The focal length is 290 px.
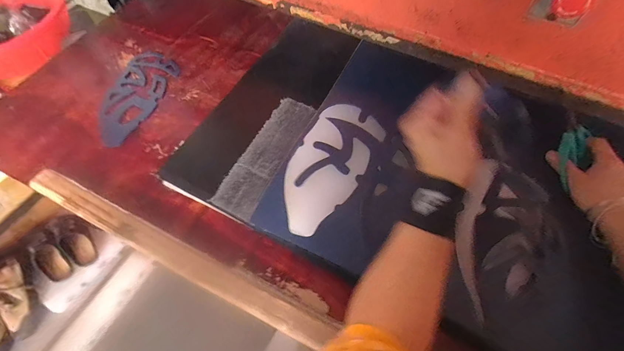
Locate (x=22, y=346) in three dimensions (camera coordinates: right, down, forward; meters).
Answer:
(-0.954, 0.561, 0.962)

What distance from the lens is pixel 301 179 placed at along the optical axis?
0.424m

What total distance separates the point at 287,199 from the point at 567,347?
0.394 meters

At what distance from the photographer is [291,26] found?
1.934 ft

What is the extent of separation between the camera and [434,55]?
458mm

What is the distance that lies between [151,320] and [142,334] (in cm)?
6.2

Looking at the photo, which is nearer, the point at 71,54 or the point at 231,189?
the point at 231,189

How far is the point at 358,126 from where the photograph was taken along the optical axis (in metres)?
0.467

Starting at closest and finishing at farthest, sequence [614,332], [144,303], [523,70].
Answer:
[614,332] → [523,70] → [144,303]

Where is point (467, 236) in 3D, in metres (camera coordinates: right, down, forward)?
(0.191, 0.075, 0.360)

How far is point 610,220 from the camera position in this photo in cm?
37.0

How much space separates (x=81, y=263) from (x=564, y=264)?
1.324 meters

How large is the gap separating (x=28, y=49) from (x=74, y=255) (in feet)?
2.189

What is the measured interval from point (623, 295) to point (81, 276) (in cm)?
137.2

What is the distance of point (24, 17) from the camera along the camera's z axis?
0.885 meters

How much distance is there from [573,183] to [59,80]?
0.895 meters

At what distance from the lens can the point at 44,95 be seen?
0.551 metres

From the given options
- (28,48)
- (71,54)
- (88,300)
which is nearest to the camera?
(71,54)

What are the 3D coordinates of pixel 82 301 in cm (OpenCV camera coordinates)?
(-80.2, 44.0, 101.9)

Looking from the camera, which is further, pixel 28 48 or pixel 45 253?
pixel 45 253

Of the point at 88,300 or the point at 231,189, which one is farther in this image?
the point at 88,300

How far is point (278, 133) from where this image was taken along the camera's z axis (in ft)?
1.673

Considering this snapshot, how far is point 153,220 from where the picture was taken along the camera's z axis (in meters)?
0.431
